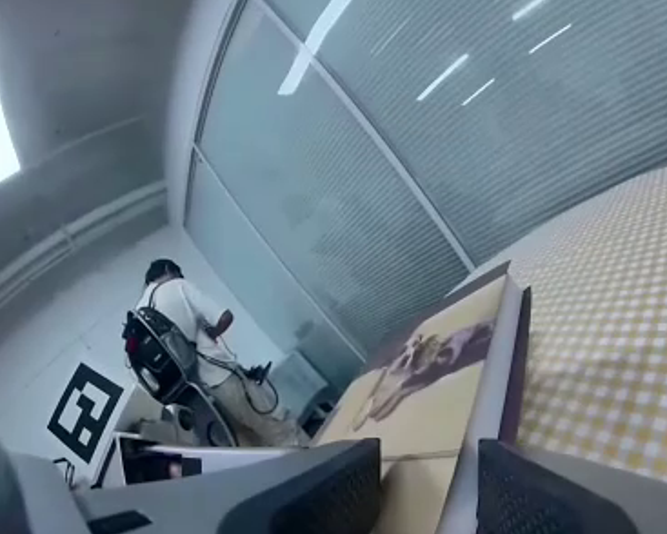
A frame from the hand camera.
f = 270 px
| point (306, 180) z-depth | 1355 millimetres |
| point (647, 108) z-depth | 371 millimetres |
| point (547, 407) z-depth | 174 millimetres |
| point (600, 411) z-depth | 126 millimetres |
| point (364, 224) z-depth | 1239 millimetres |
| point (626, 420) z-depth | 102 millimetres |
